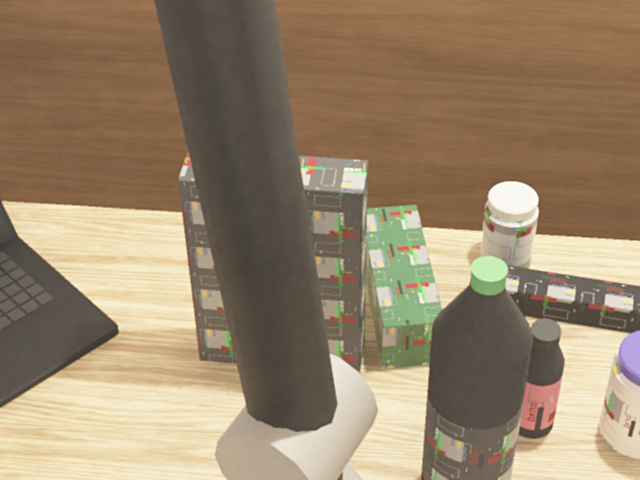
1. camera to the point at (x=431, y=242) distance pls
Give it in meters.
1.48m
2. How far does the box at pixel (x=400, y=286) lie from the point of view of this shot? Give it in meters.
1.33m
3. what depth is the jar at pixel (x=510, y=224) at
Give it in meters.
1.37m
